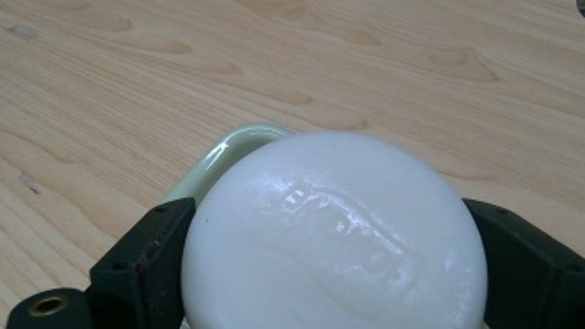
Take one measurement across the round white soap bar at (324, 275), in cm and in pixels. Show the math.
Physical size: about 6.2 cm
Edge pixels: (184, 275), (484, 275)
Apparent size = 484 - 184 = 300 px
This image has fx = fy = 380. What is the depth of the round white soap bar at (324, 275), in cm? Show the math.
Distance from the camera = focal length * physical size / apparent size = 380 * 6.2 / 300 = 7.9 cm
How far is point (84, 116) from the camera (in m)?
0.21
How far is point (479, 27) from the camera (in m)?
0.22
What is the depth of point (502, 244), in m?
0.08
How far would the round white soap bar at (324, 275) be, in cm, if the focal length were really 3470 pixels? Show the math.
Distance from the camera = focal length * physical size / apparent size = 3470 * 6.2 / 300 = 71.7 cm
